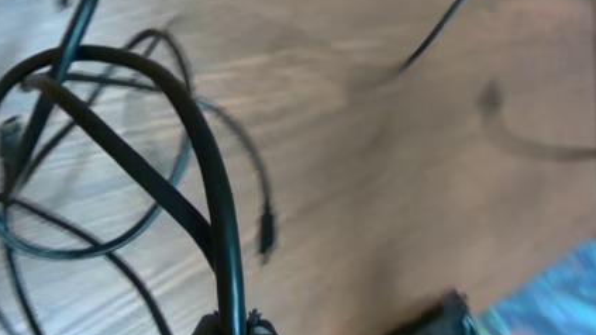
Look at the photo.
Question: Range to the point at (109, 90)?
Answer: about 37.0 cm

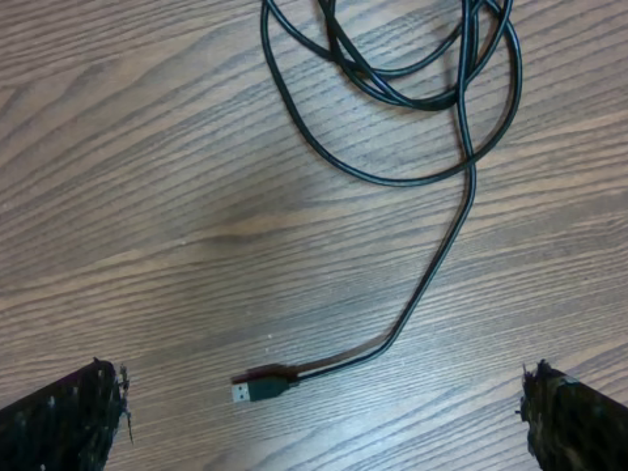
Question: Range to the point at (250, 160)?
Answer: about 28.1 cm

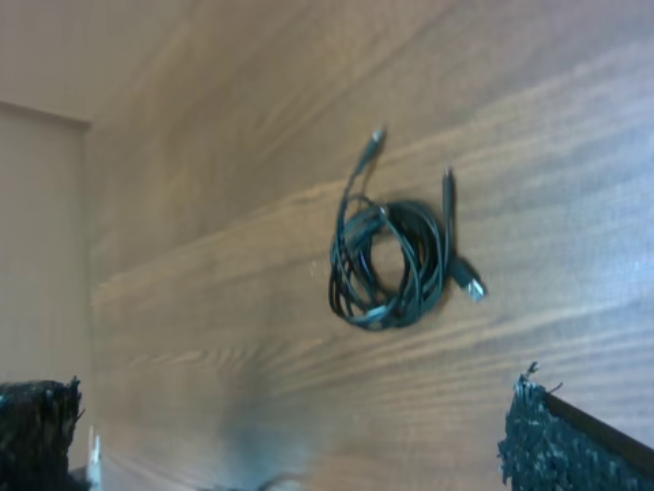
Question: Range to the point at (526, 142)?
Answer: about 34.2 cm

